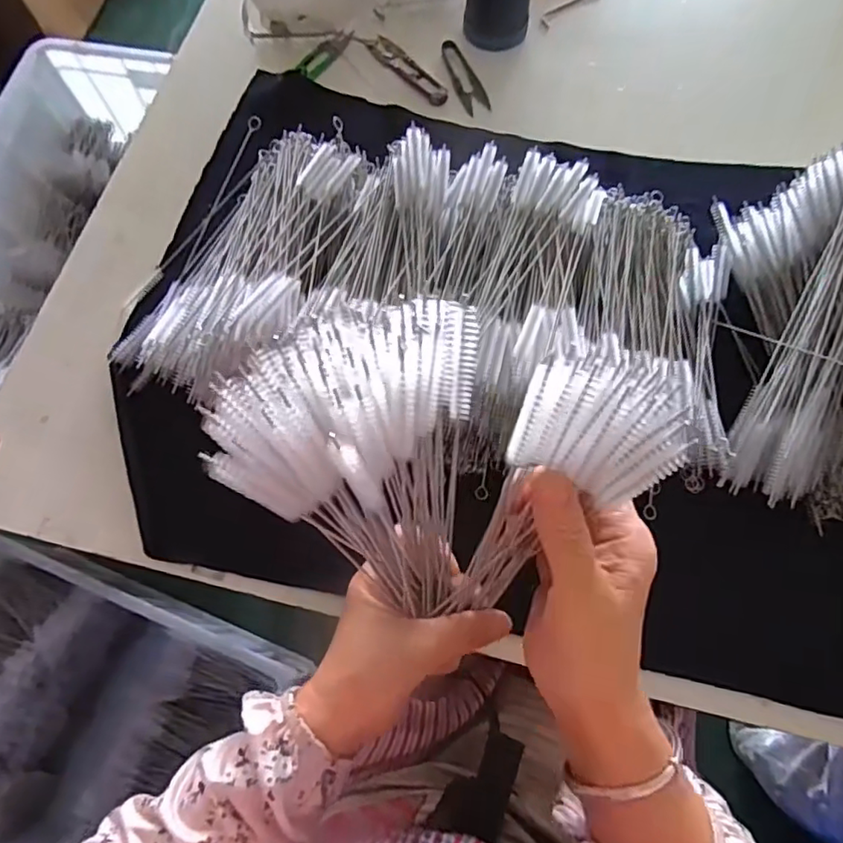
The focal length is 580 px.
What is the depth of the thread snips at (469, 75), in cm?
60.6
